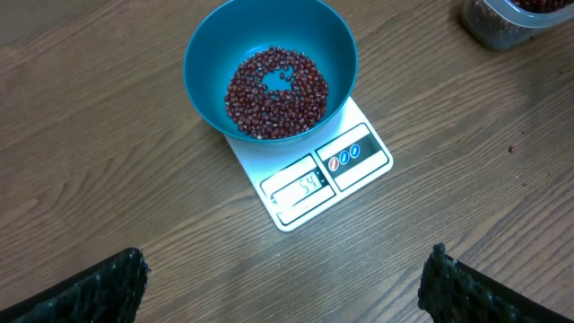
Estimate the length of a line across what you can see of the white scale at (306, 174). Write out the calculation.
Actual span ≈ 15.1 cm
Opposite edges: (254, 187), (367, 120)
Apparent span = √((367 − 254)² + (187 − 120)²) = 131 px
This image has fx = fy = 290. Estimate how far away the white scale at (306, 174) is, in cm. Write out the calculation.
Distance from the camera = focal length × actual span ÷ apparent span = 290 × 15.1 ÷ 131 = 33.4 cm
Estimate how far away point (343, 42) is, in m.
0.292
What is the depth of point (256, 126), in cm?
31.7
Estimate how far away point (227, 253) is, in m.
0.325
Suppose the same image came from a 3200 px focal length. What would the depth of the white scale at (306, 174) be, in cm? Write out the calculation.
Distance from the camera = focal length × actual span ÷ apparent span = 3200 × 15.1 ÷ 131 = 368.9 cm
